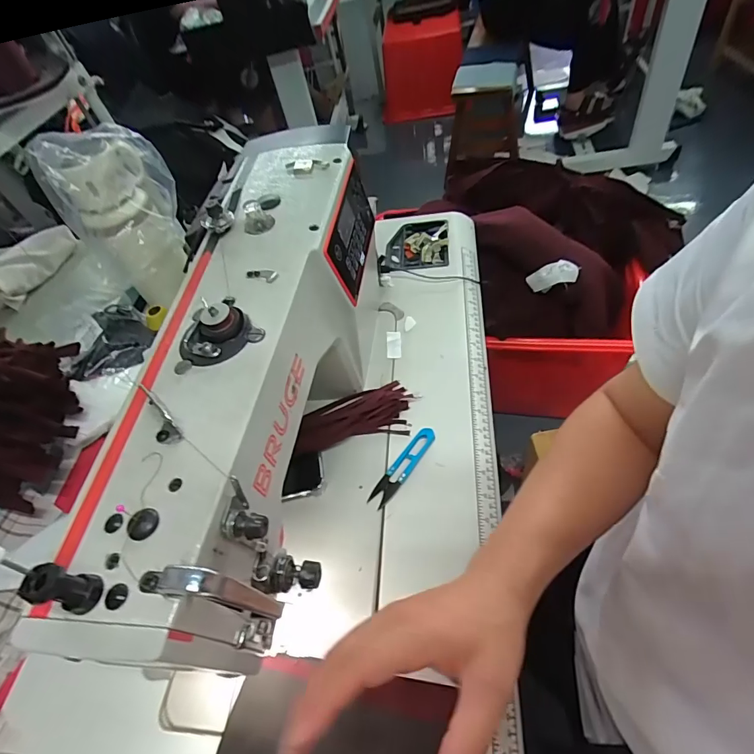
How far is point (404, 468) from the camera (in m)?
0.461
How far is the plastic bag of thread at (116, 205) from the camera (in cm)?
52.8
